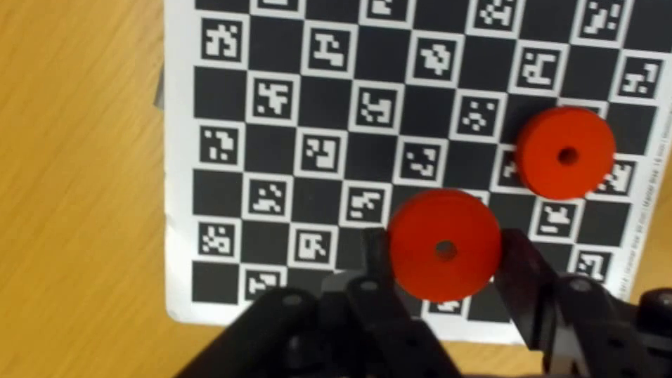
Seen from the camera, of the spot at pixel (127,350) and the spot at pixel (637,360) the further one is the spot at pixel (127,350).
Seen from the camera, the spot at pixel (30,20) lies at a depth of twenty-two centimetres.
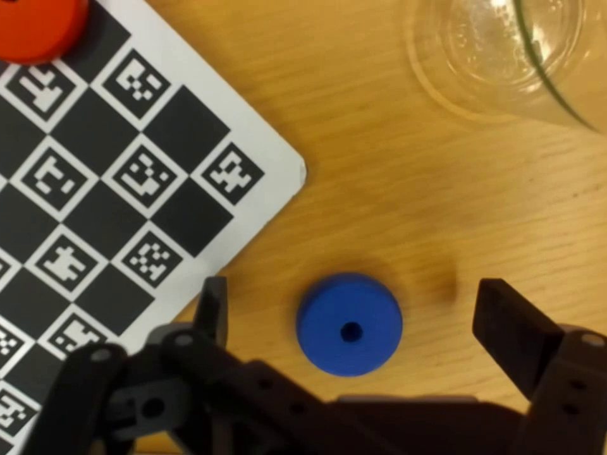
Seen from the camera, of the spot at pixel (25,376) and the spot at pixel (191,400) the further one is the spot at pixel (25,376).
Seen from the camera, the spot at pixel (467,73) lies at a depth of sixteen centimetres.
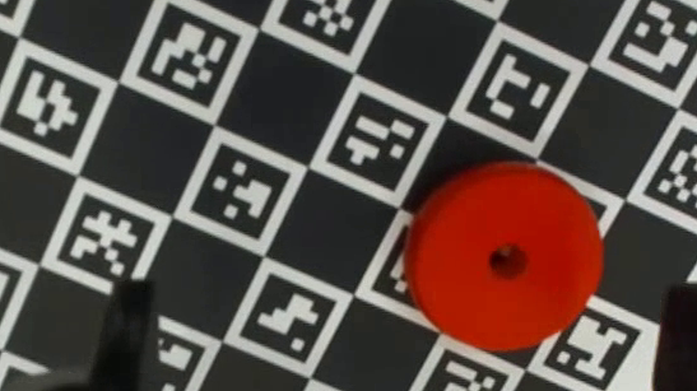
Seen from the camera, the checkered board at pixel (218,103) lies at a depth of eighteen centimetres.
